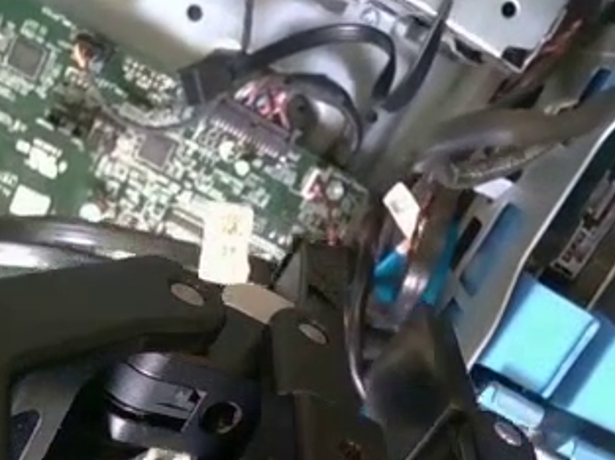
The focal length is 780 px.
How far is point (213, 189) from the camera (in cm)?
32.1
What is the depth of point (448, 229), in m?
0.230
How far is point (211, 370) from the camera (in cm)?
10.5
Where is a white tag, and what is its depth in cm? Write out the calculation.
Location: (228, 221)
Edges: (202, 242), (251, 245)
Apparent size = √((251 − 202)² + (245 − 242)²) = 49 px
True size ≈ 1.3 cm
Depth = focal length × true size ÷ apparent size = 780 × 1.3 ÷ 49 = 20.7 cm
